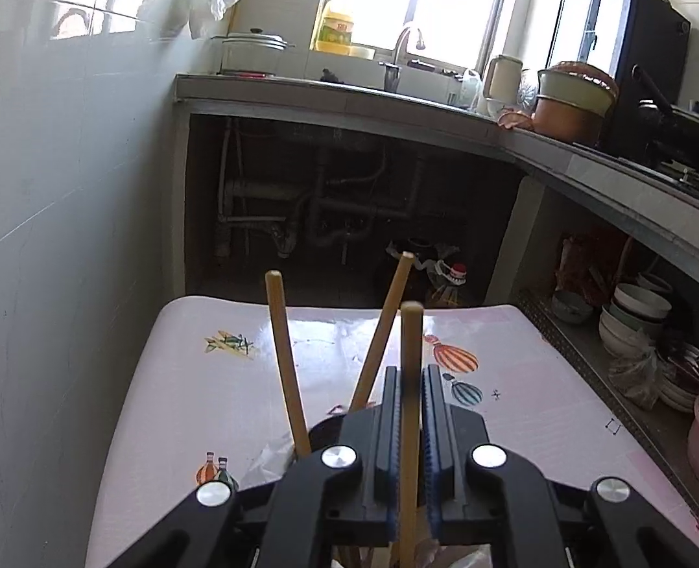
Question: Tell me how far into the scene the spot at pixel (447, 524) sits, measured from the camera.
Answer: 65mm

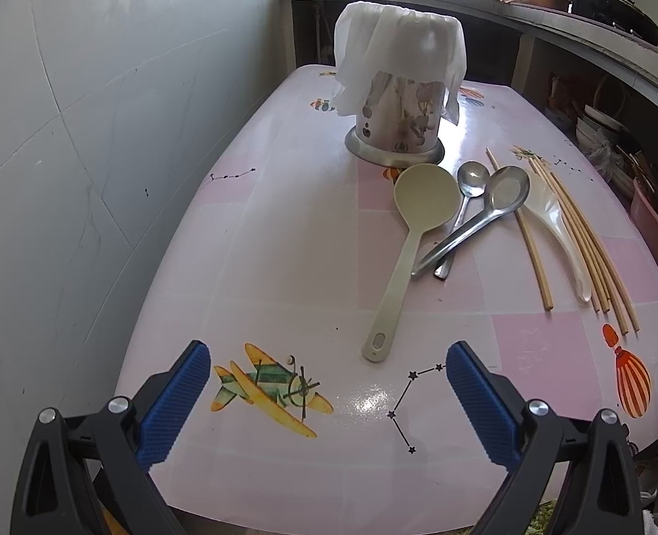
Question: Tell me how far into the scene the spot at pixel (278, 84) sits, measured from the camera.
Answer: 1066mm

